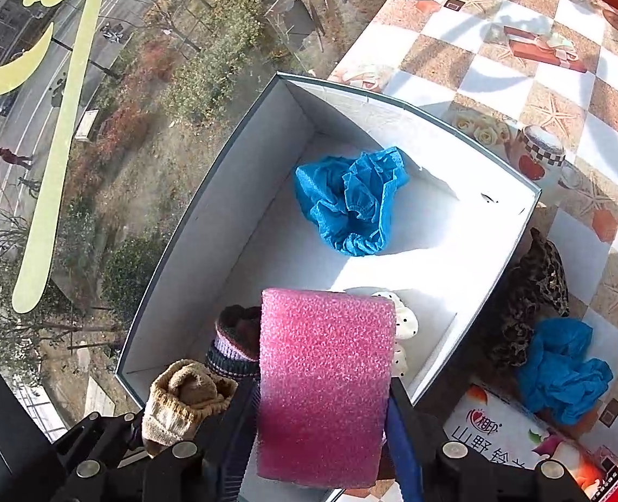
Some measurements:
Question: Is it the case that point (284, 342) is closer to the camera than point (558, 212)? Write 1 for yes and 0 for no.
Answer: 1

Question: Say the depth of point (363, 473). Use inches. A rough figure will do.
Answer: roughly 4 in

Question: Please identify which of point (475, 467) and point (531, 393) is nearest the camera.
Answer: point (475, 467)

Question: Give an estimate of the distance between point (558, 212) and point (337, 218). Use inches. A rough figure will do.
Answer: roughly 8 in

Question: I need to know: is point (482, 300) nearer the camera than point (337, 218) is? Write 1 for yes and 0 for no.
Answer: 1

